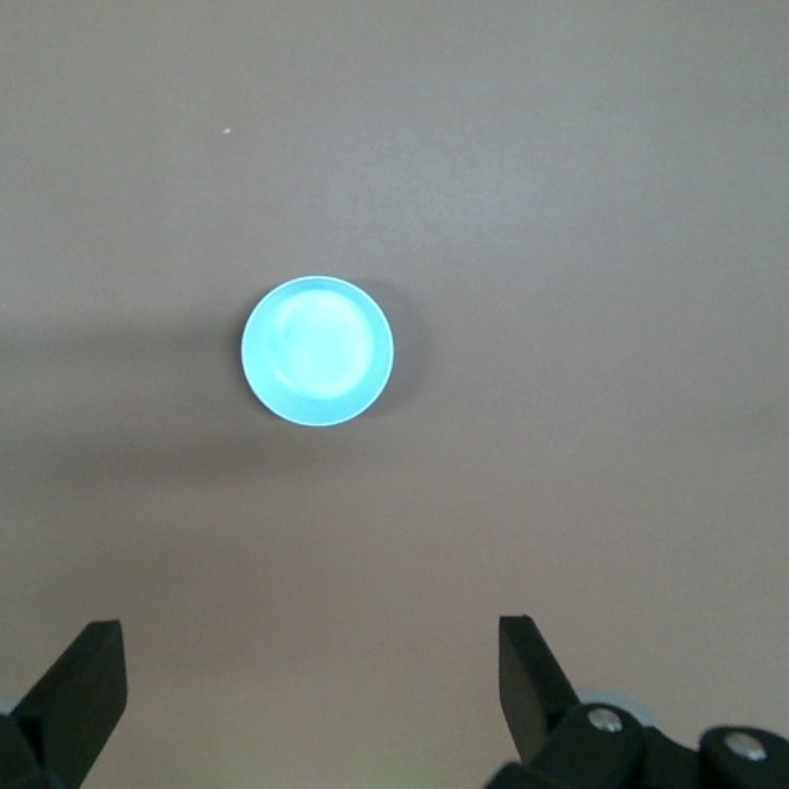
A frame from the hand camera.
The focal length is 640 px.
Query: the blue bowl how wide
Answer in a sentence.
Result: The blue bowl measures 122 millimeters across.
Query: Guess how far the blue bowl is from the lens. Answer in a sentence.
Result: The camera's distance to the blue bowl comes out to 536 millimeters.
